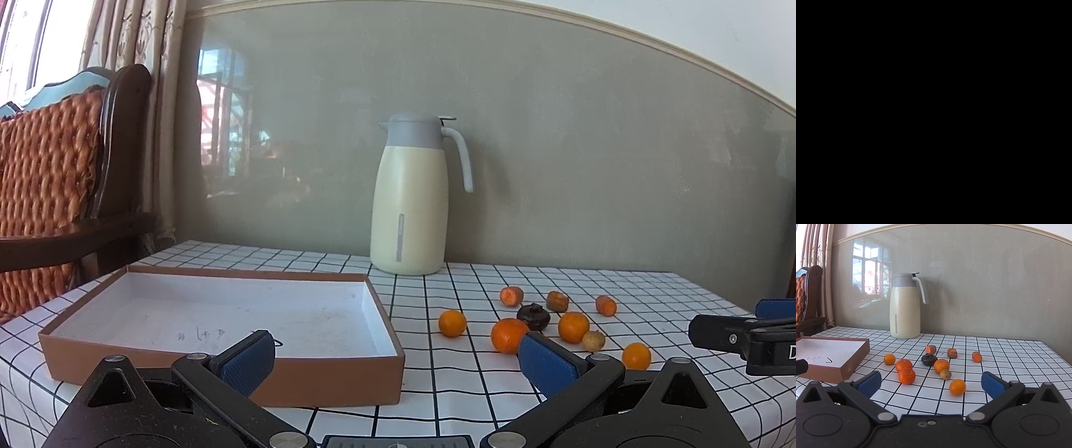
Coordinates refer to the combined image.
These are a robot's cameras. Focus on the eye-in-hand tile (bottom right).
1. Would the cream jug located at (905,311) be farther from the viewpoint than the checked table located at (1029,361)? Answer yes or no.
yes
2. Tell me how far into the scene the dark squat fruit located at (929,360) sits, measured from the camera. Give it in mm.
Depth: 419 mm.
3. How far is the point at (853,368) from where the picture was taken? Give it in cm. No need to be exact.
Roughly 36 cm from the viewpoint.
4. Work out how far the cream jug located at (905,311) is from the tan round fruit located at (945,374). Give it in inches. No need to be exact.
roughly 14 in
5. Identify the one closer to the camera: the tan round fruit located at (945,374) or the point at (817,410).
The point at (817,410) is nearer.
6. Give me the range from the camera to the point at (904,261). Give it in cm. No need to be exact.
69 cm.
